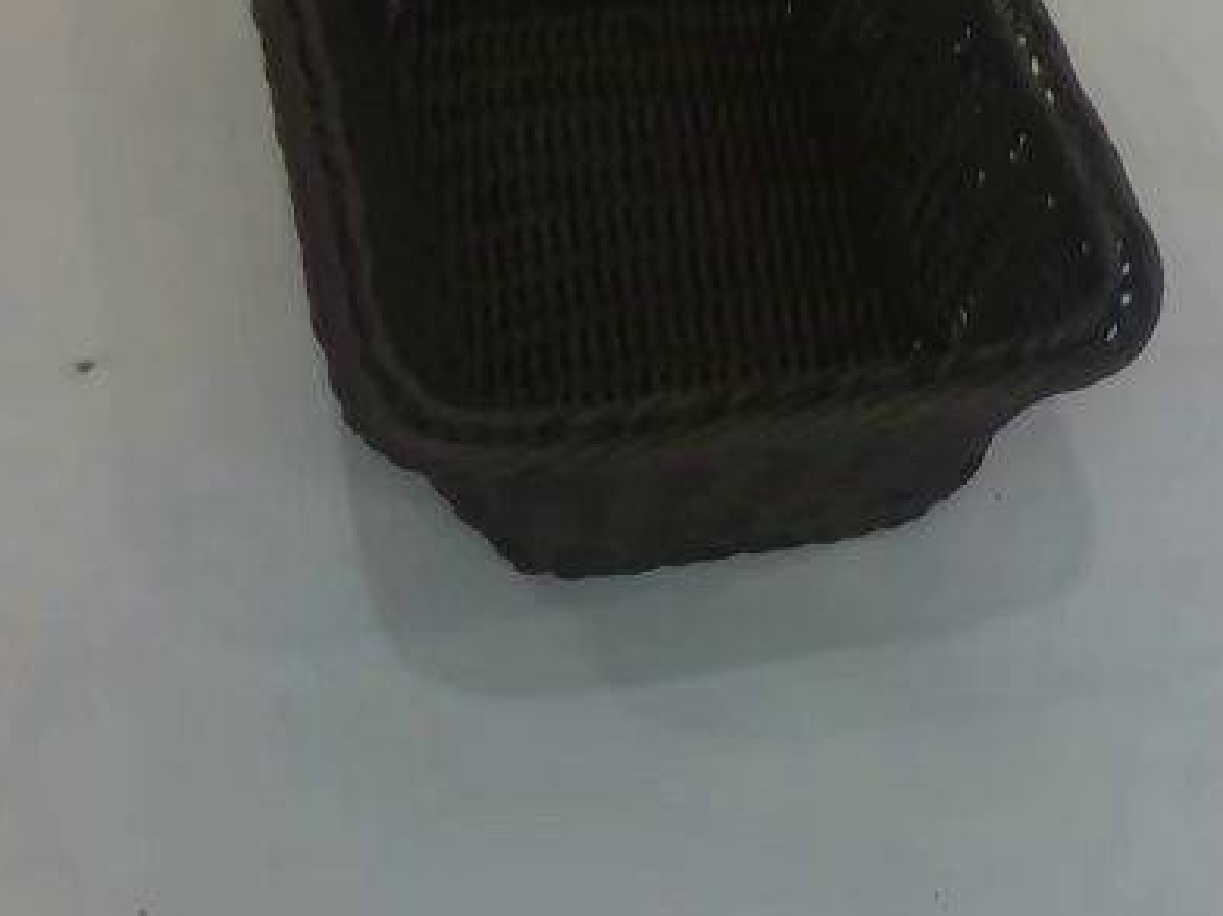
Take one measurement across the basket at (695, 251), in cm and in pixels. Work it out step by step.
Real size ≈ 20.2 cm
Edge pixels: (301, 257), (1158, 257)
Size in the image = 1158 − 301 = 857 px
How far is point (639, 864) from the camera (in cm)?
46.7
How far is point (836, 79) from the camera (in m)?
0.589
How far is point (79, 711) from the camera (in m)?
0.477
